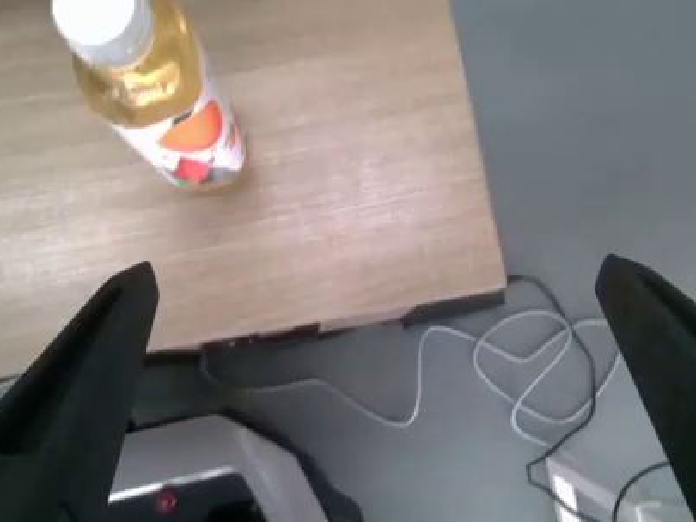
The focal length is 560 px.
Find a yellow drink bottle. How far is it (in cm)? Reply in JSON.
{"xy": [153, 86], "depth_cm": 27.2}
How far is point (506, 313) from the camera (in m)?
1.16
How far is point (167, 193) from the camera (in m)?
0.41
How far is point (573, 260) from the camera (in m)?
1.15
